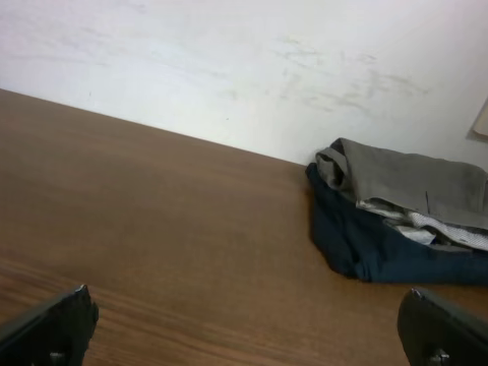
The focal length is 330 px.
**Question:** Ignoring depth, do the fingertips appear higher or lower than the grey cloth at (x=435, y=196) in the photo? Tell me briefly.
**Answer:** In the photo, the fingertips appear lower than the grey cloth at (x=435, y=196).

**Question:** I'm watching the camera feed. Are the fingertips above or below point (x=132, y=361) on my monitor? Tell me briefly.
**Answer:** In the frame, the fingertips are above point (x=132, y=361).

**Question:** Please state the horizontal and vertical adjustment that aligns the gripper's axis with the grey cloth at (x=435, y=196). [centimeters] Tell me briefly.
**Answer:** The gripper should go 24.4 centimeters right and 12.4 centimeters down.

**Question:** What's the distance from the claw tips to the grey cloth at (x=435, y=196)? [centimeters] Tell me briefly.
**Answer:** Estimated at 41.4 centimeters.

